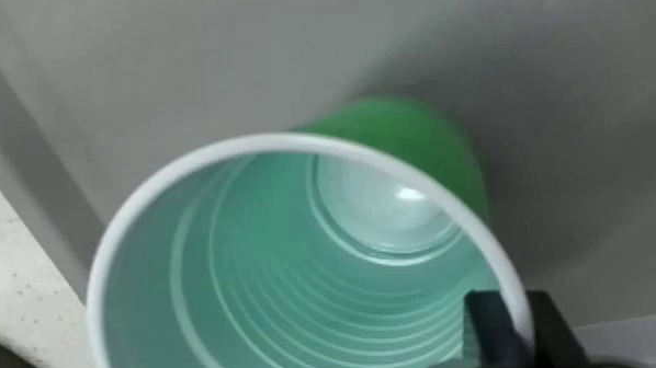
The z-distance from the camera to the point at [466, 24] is 25.2 centimeters.
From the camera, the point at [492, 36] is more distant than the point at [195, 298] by 4.9 centimeters.
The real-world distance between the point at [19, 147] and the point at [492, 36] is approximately 17.4 centimeters.
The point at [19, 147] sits 30.1 centimeters from the camera.
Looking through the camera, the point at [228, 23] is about 26.7 centimeters away.
